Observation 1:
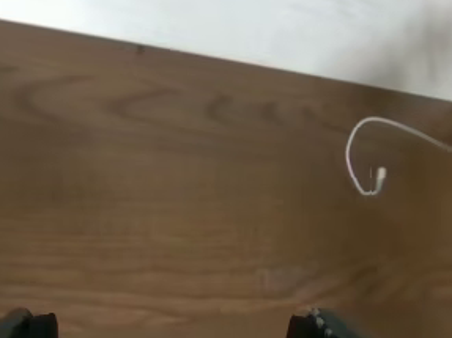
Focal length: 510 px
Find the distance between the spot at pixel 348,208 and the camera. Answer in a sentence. Its depth is about 70.8 cm.
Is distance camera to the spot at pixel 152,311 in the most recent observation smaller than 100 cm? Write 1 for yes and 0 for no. 1
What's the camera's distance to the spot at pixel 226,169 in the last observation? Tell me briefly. Around 62.8 cm.
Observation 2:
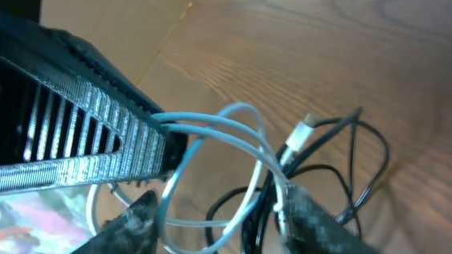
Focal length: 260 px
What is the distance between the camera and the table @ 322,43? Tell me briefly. Looks like 43.9 cm.
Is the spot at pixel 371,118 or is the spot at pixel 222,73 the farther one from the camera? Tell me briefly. The spot at pixel 222,73, by depth.
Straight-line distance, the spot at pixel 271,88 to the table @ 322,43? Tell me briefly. Estimated: 11.1 cm.
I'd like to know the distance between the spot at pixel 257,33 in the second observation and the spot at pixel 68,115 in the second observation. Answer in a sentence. My estimate is 53.7 cm.
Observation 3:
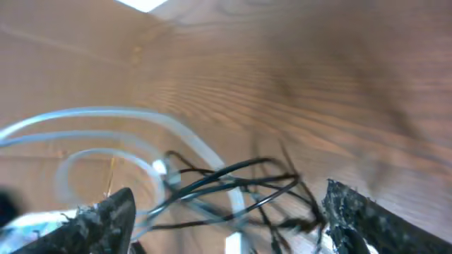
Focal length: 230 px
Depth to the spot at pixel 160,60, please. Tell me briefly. Depth: 70.0 cm.
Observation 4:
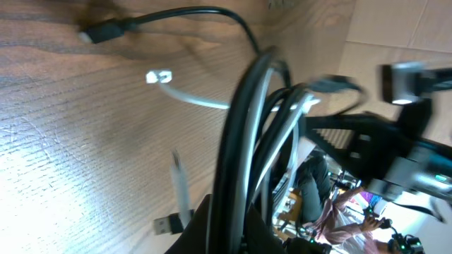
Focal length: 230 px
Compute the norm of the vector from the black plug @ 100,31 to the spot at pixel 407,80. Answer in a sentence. It comes to 26.2 cm.
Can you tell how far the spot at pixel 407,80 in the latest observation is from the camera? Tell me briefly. Estimated at 21.2 cm.
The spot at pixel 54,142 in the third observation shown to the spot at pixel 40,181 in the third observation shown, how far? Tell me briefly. roughly 14.6 cm
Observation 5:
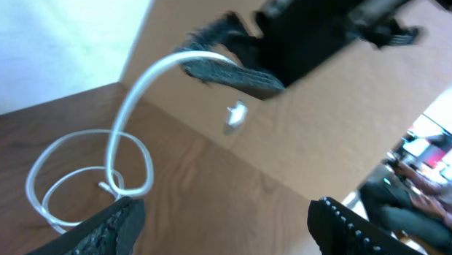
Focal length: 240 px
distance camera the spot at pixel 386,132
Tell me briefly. 67.6 cm or so.
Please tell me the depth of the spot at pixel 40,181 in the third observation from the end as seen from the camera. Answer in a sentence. That's 79.0 cm.
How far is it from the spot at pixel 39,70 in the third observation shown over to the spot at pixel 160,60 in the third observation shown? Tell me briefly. Around 40.4 cm, point to point.
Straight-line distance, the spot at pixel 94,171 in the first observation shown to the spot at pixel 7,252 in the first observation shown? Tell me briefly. Looks like 12.7 cm.
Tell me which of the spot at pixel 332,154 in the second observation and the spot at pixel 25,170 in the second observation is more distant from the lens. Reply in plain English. The spot at pixel 332,154 in the second observation, by depth.
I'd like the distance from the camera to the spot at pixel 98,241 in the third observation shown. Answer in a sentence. I'd estimate 7.4 cm.
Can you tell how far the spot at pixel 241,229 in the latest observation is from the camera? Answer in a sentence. That's 50.3 cm.
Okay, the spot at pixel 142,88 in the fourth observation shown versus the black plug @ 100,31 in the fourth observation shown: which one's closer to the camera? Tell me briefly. the black plug @ 100,31 in the fourth observation shown
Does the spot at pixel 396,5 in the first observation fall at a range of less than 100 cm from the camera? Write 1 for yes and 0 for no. 1
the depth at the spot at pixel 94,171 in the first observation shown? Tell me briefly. Looks like 53.2 cm.
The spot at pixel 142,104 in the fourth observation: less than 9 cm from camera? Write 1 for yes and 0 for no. 0
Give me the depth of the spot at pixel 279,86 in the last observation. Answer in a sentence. It's about 16.3 cm away.
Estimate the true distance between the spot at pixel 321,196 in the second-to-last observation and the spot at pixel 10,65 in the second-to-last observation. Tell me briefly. Just about 217.4 cm.
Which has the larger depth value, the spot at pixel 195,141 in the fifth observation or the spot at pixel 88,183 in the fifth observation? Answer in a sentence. The spot at pixel 195,141 in the fifth observation sits farther back.
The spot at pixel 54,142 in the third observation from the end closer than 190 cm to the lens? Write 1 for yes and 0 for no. 1
